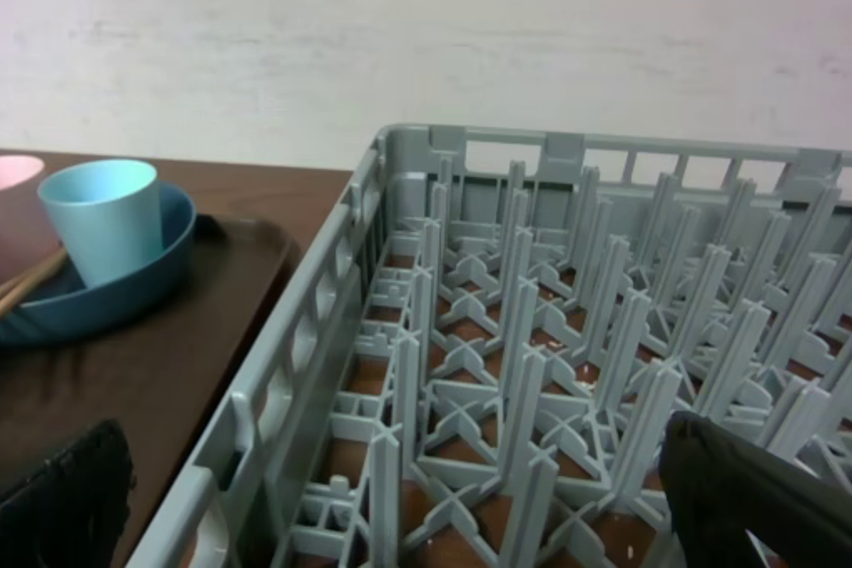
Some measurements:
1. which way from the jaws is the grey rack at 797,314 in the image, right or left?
right
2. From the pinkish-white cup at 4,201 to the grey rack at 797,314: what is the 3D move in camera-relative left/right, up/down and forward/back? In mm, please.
right 495 millimetres, down 72 millimetres and back 49 millimetres
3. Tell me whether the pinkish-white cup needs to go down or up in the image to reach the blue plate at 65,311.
down
